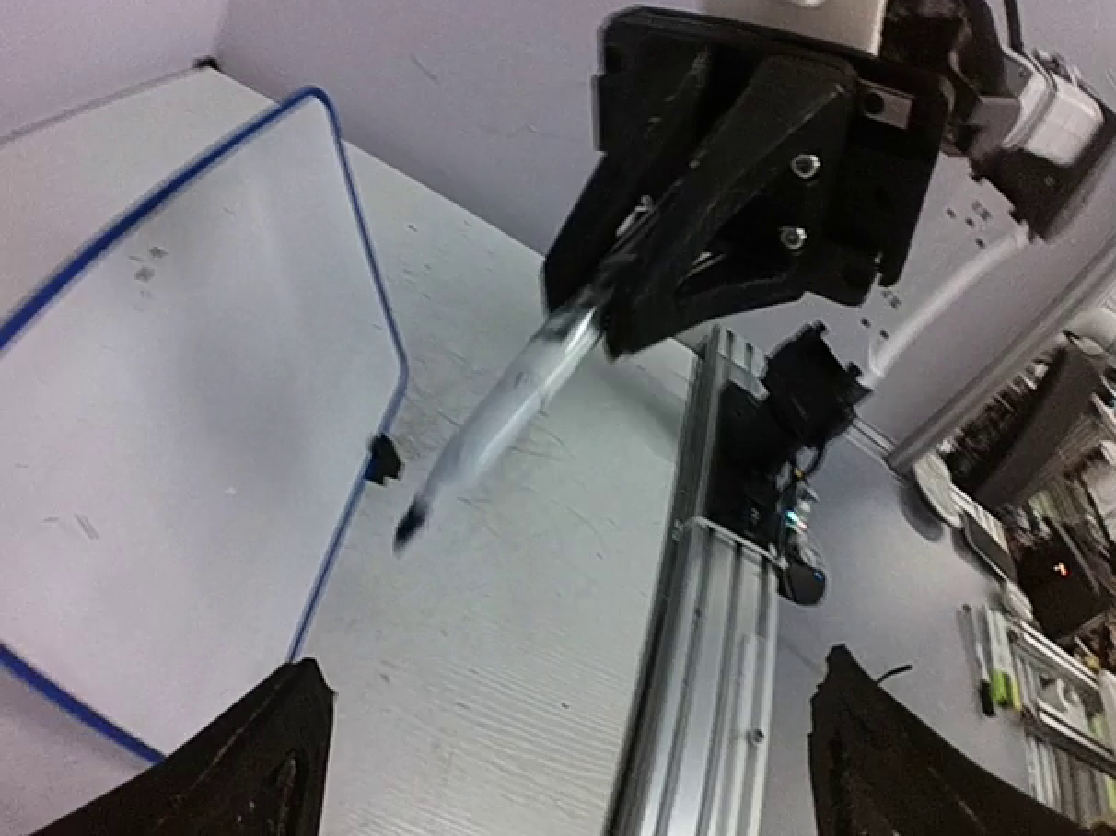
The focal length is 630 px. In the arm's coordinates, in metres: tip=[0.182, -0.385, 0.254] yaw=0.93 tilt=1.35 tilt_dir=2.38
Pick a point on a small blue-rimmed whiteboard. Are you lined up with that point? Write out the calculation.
Small blue-rimmed whiteboard: at (203, 374)
Where the gripper would land, going straight down: below the picture
Error right in the picture ≈ -0.112 m
Error up in the picture ≈ 0.130 m
Picture right, in the arm's axes = (cos(yaw), sin(yaw)) = (cos(0.93), sin(0.93)) = (0.598, 0.802)
Picture up, in the arm's axes = (-sin(yaw), cos(yaw)) = (-0.802, 0.598)
Move = error right × picture right + error up × picture up = -0.112 × (0.598, 0.802) + 0.130 × (-0.802, 0.598) = (-0.171, -0.012) m
New position = tip + move = (0.182, -0.385) + (-0.171, -0.012) = (0.011, -0.397) m
Distance to move = √((-0.171)² + (-0.012)²) = 0.171 m
Lined up (within 0.02 m)? 0.171 ≥ 0.02, so no
